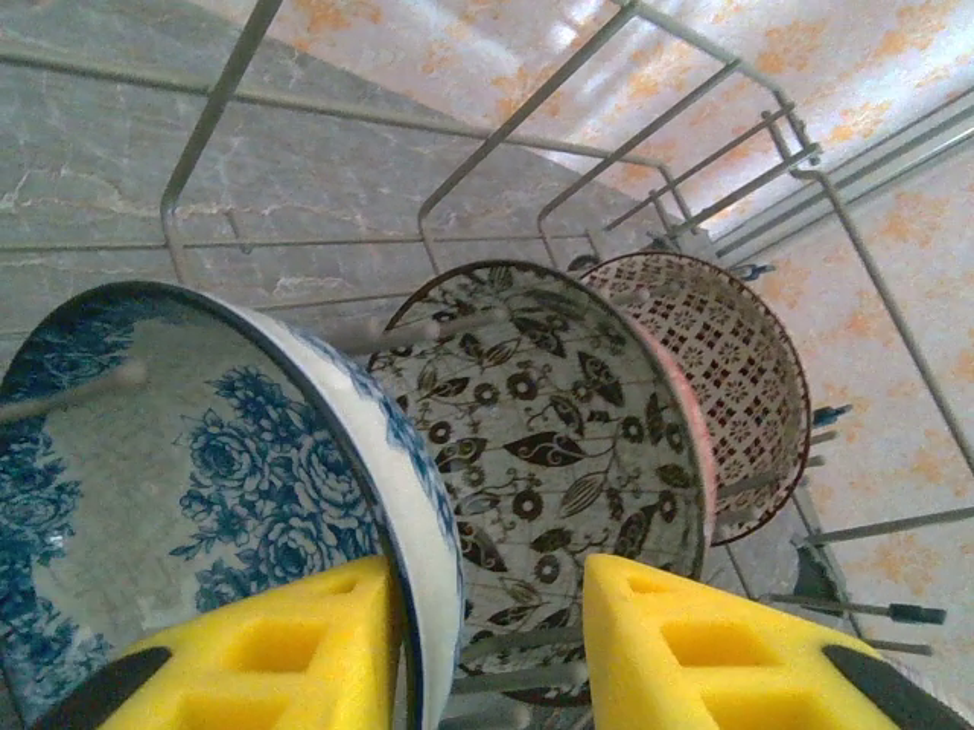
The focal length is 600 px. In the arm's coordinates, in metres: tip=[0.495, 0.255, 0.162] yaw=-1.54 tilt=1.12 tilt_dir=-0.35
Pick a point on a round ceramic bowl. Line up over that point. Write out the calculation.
Round ceramic bowl: pixel (259, 467)
Spot straight below the gripper: (466, 590)
Offset right in the image ~ -0.020 m
Offset up in the image ~ 0.037 m
Image right, in the arm's axes = (cos(yaw), sin(yaw)) = (cos(-1.54), sin(-1.54)) = (0.031, -1.000)
Image up, in the arm's axes = (-sin(yaw), cos(yaw)) = (1.000, 0.031)
Move = offset right * image right + offset up * image up = -0.020 * (0.031, -1.000) + 0.037 * (1.000, 0.031) = (0.036, 0.021) m
New position = tip + move = (0.495, 0.255) + (0.036, 0.021) = (0.531, 0.276) m
Length of the move = sqrt(0.036**2 + 0.021**2) = 0.042 m
Already lined up (within 0.02 m)? 0.042 >= 0.02, so no
